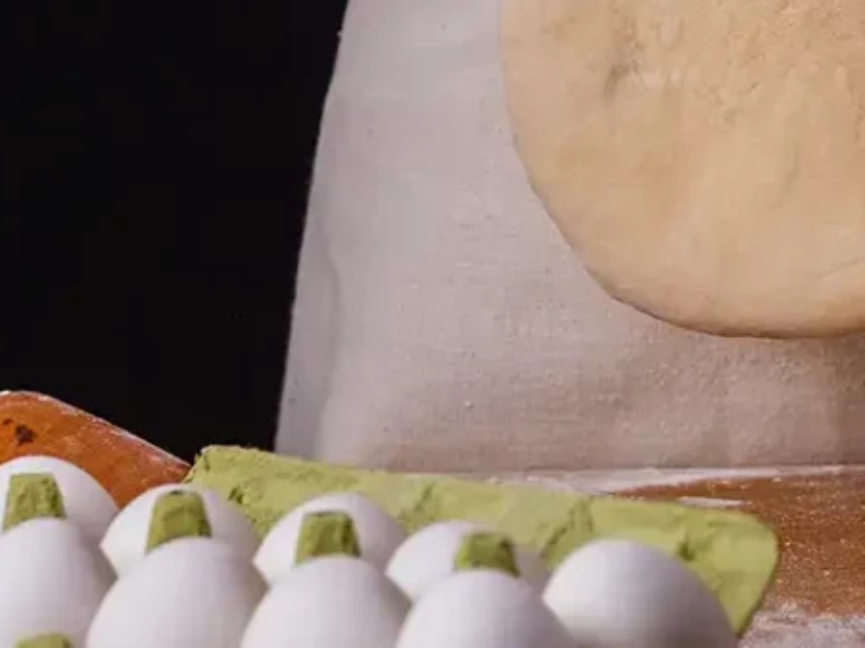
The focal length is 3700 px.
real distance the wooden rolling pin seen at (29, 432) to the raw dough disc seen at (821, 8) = 31.1cm
